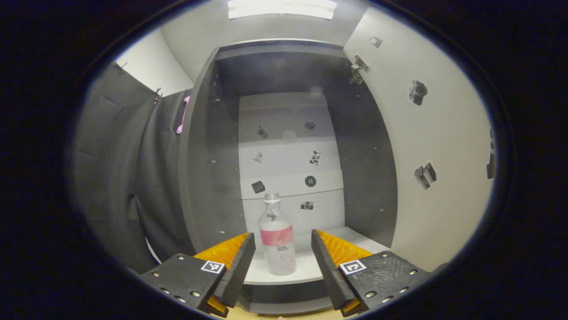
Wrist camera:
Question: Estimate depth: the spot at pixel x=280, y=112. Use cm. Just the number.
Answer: 53.8

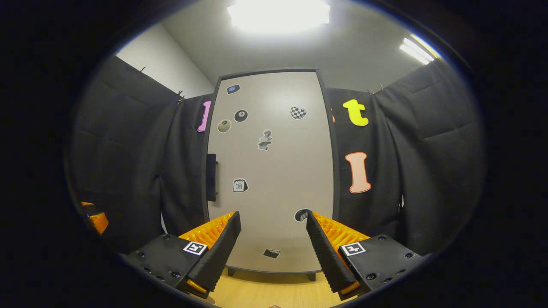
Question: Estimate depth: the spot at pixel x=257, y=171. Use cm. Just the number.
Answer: 34.5

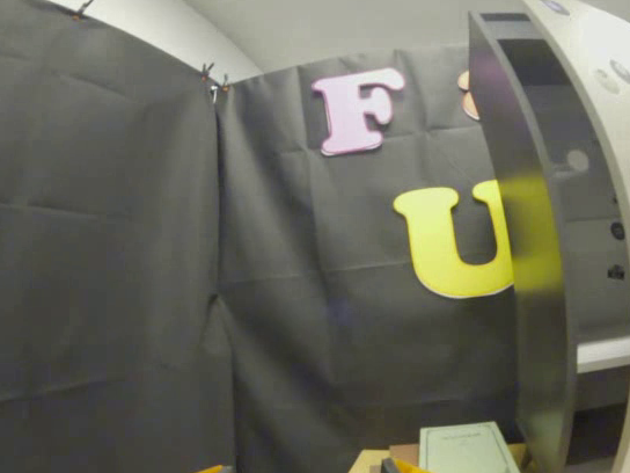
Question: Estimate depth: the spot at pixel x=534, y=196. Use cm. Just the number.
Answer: 49.1

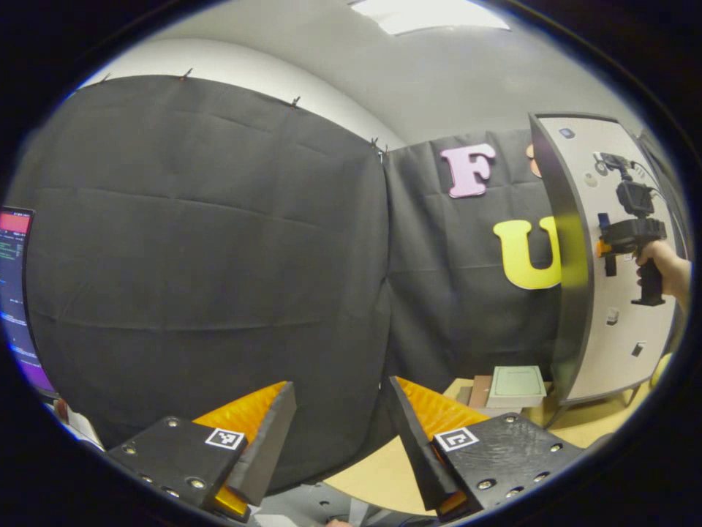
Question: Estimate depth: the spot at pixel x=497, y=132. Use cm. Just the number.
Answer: 91.7

